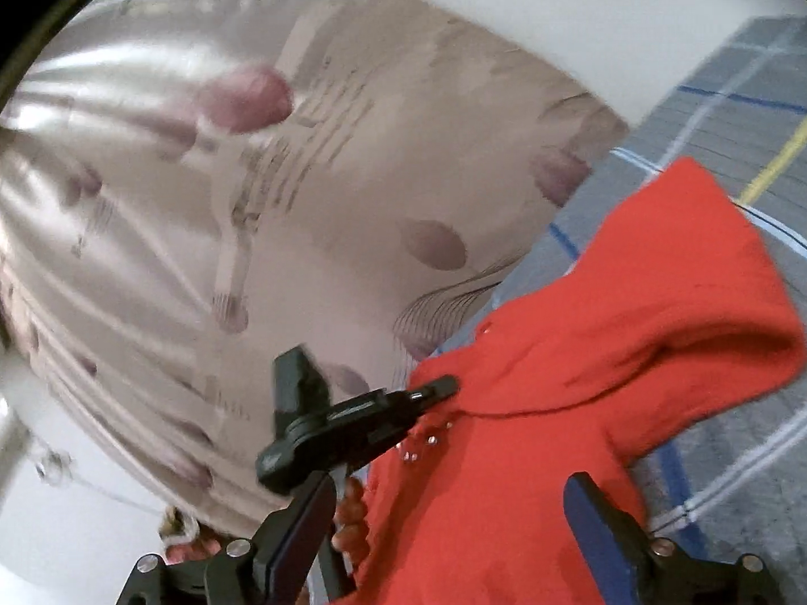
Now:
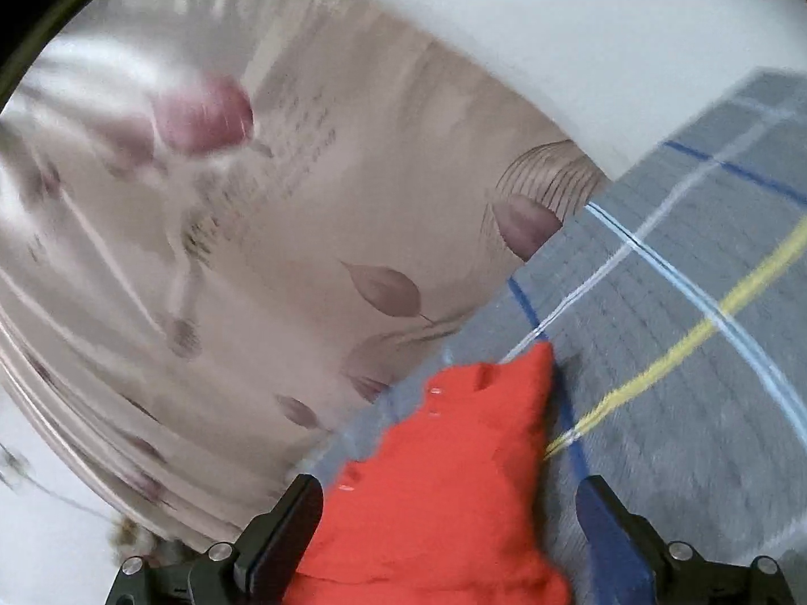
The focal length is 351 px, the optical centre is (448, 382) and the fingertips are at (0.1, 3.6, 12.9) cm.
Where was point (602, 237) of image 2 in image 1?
[628, 173]
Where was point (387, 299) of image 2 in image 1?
[433, 253]
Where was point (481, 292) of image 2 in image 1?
[524, 240]
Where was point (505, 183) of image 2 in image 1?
[534, 136]
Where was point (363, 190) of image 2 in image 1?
[403, 151]
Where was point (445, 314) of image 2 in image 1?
[491, 264]
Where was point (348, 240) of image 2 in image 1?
[393, 199]
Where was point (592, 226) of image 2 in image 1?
[619, 165]
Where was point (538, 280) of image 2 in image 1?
[575, 219]
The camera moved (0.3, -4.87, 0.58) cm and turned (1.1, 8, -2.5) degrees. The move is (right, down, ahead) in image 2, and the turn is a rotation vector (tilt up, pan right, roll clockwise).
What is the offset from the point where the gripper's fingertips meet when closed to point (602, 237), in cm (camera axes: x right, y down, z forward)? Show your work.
In image 1: (628, 173)
Lens distortion: too large to triangulate
Depth by eye ~ 24.2 cm
Right of the camera ~ 12.2 cm
Down from the camera ~ -11.5 cm
Offset = (right, down, depth) - fingertips = (12.2, -11.5, 24.2) - (0.1, 3.6, 12.9) = (12.1, -15.1, 11.3) cm
Would closing now pinch that exact spot? no
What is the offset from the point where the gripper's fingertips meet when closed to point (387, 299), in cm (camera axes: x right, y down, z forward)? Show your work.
In image 1: (433, 253)
Lens distortion: too large to triangulate
Depth by eye ~ 35.4 cm
Right of the camera ~ -6.4 cm
Down from the camera ~ -8.6 cm
Offset = (right, down, depth) - fingertips = (-6.4, -8.6, 35.4) - (0.1, 3.6, 12.9) = (-6.5, -12.2, 22.5) cm
Would closing now pinch that exact spot? no
